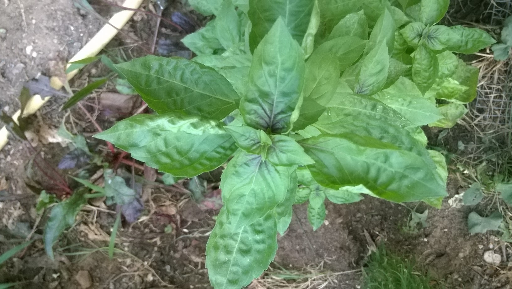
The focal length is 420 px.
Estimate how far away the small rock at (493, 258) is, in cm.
56.4
